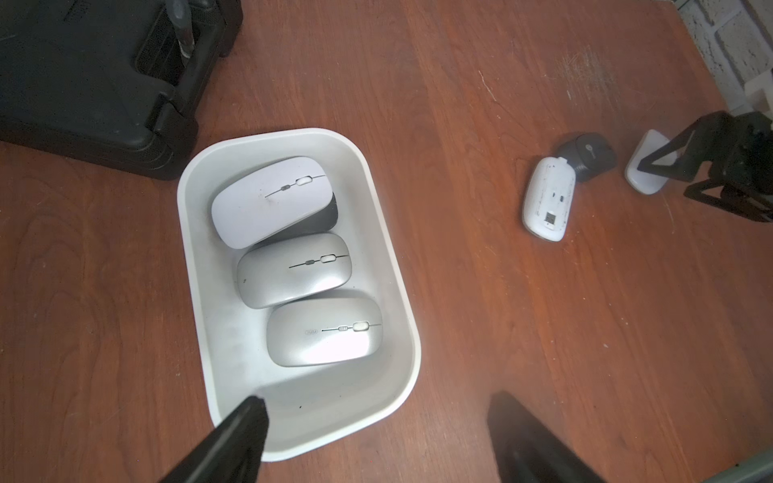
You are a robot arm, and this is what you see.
[request] The white storage box at (x=190, y=234) sits toward which compass direction, east or west, if this photo was taken with the camera level and looking north?
[reply] west
[request] With 12 o'clock as straight ahead, which is closer to the direction of the flat black case at (x=83, y=75) for a viewer at the camera looking where it looks: 3 o'clock or 9 o'clock?
[reply] 9 o'clock
